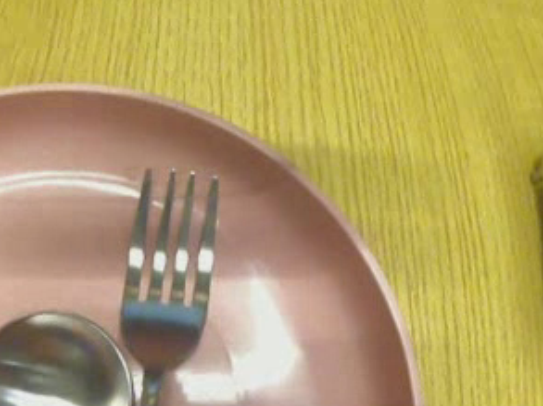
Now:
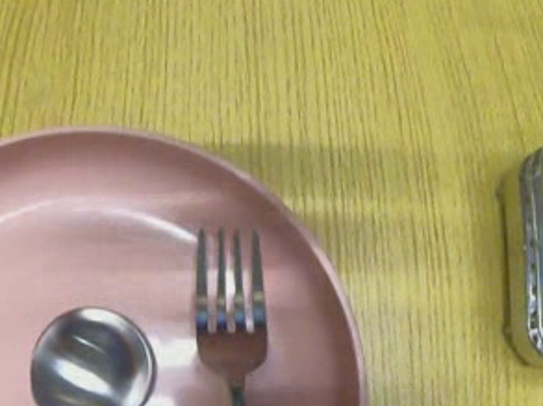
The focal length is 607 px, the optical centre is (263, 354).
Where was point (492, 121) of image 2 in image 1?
[518, 102]
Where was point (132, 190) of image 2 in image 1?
[109, 161]
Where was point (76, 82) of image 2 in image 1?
[53, 36]
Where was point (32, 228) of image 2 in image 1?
out of view
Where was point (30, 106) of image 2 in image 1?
out of view
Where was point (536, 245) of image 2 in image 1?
out of view
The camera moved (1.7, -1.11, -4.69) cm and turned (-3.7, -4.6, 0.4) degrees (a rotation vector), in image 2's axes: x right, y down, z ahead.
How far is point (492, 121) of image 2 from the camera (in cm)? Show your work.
Match in image 1: (518, 102)
Lens distortion: too large to triangulate
Depth by eye ≈ 25.0 cm
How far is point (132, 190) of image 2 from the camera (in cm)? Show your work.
Match in image 1: (109, 161)
Lens distortion: too large to triangulate
Depth by eye ≈ 21.3 cm
